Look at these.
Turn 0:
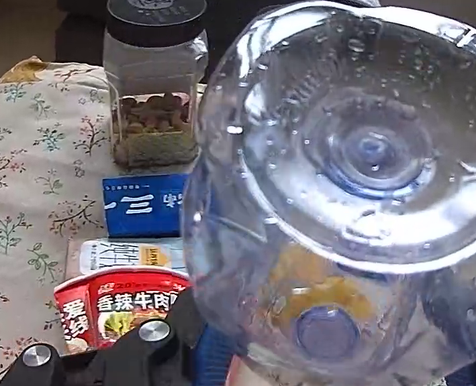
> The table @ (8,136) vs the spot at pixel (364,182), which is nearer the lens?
The spot at pixel (364,182)
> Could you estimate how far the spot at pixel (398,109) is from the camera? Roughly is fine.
79 millimetres
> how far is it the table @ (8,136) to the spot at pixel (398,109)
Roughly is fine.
472 millimetres
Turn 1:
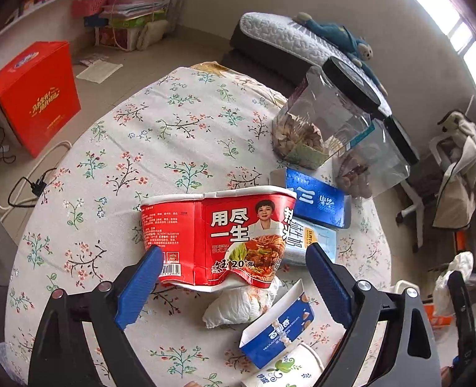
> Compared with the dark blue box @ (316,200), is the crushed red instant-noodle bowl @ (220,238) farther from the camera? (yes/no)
No
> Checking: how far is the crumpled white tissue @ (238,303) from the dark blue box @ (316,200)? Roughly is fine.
152 millimetres
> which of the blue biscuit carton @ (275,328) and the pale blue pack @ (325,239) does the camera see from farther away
The pale blue pack
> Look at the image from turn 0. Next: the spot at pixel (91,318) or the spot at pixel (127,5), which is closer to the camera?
The spot at pixel (91,318)
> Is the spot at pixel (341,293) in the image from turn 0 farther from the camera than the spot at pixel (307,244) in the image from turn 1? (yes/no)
No
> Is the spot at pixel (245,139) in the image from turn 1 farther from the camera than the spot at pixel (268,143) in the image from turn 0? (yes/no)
Yes
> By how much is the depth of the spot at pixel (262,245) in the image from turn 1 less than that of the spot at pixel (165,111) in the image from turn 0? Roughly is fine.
245 millimetres
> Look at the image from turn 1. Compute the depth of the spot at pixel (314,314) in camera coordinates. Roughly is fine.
206 millimetres
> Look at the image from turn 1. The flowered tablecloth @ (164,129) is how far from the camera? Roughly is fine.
240 millimetres
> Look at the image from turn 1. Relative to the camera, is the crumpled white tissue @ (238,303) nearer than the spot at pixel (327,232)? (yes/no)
Yes
